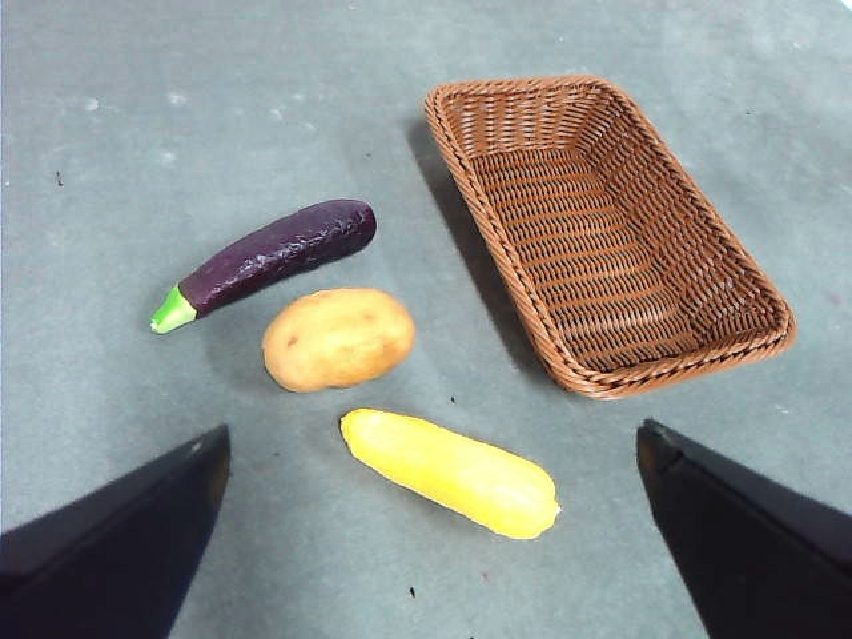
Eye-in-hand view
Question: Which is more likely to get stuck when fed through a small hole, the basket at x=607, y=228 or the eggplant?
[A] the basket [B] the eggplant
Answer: [A] the basket

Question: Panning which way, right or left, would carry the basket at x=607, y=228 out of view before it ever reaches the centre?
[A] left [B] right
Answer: [A] left

